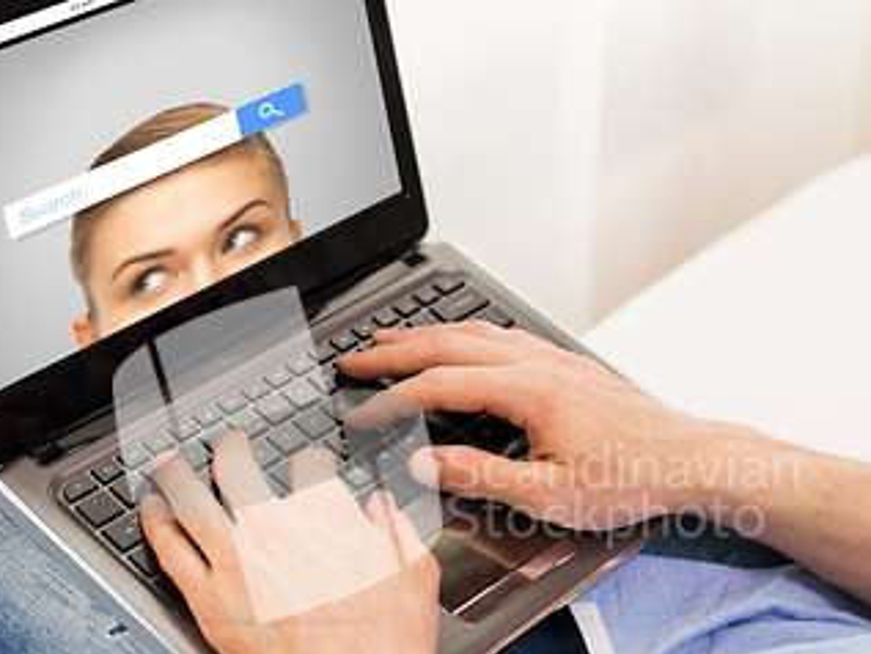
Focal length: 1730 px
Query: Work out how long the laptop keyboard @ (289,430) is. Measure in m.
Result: It's 0.310 m long.
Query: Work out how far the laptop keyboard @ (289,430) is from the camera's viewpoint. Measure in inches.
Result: 44.2 in, roughly.
